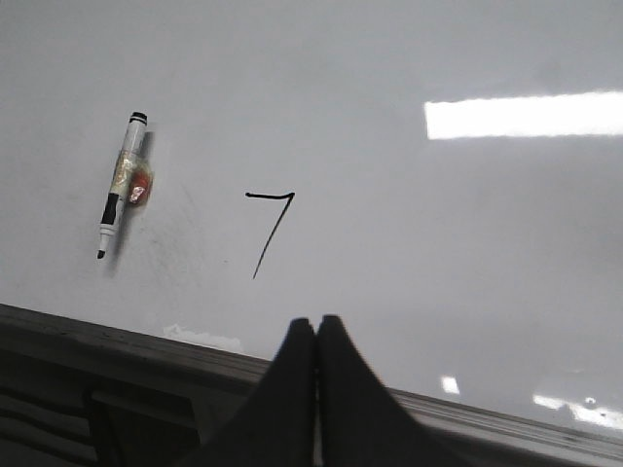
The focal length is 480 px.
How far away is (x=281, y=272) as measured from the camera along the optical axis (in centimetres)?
36.9

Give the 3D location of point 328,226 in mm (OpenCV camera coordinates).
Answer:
(10, 2, 365)

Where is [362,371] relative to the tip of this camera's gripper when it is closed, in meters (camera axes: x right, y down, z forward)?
(0.008, -0.005, -0.031)

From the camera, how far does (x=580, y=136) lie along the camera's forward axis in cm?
31.8

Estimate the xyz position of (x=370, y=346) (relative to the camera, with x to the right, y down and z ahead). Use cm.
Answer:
(3.8, 8.5, 32.8)

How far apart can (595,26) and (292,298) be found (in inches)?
11.29

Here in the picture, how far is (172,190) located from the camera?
1.409ft

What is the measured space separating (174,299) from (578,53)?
0.355 meters

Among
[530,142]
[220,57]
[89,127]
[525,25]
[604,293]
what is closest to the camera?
[604,293]

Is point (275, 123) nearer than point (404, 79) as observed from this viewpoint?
No

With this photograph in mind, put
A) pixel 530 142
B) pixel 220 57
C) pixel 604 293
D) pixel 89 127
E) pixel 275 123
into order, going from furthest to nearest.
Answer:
pixel 89 127
pixel 220 57
pixel 275 123
pixel 530 142
pixel 604 293

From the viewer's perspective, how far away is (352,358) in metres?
0.091

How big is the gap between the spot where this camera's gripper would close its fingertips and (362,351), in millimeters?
222

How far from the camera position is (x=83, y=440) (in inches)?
21.94

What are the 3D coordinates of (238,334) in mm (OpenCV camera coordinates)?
(-60, 85, 367)

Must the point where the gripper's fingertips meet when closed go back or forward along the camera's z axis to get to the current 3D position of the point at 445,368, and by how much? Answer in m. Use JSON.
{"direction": "forward", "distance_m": 0.190}

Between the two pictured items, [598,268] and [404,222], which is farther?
[404,222]

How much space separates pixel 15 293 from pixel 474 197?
430 mm

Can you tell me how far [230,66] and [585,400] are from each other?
37.9cm

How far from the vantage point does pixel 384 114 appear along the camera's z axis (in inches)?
14.70

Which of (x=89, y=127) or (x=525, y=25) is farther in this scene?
(x=89, y=127)

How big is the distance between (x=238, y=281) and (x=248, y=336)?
4.4cm

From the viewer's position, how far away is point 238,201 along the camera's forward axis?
0.401 meters

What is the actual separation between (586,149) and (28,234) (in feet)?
1.615

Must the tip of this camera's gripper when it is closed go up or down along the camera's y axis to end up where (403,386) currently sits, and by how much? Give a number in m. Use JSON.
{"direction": "down", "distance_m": 0.075}

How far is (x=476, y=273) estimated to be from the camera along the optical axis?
1.039 ft

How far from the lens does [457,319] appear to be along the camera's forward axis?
0.313 meters
